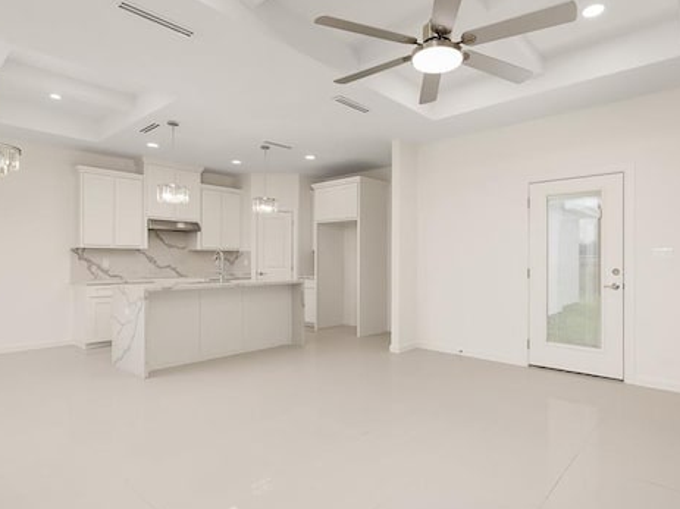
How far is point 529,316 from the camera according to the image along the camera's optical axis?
14.7ft

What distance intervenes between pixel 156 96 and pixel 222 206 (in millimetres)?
3069

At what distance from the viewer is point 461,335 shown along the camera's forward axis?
201 inches

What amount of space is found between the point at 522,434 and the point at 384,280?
14.2ft

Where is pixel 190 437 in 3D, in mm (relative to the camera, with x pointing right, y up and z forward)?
(-1009, -1263, 2858)

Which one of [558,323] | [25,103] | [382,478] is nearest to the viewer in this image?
[382,478]

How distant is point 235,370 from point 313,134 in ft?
10.1

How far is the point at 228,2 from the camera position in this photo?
2758 millimetres

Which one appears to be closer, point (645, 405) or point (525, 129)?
point (645, 405)

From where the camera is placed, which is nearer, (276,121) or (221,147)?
(276,121)

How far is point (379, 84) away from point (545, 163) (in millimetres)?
2083

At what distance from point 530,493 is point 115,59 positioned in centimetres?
423

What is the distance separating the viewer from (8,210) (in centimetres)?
586

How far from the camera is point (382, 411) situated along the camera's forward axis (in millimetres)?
3248

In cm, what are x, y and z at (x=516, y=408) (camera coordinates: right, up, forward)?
(148, -129, 319)

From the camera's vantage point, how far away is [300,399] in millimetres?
3575

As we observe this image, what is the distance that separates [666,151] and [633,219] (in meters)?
0.68

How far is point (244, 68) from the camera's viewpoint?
11.5 ft

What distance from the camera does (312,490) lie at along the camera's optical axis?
214 centimetres

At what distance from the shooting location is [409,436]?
2.76 m

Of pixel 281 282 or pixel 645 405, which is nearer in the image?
pixel 645 405

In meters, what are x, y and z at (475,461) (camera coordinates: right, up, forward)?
(0.84, -1.27, 2.37)

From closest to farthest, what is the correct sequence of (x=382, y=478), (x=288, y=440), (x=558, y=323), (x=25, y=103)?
1. (x=382, y=478)
2. (x=288, y=440)
3. (x=558, y=323)
4. (x=25, y=103)
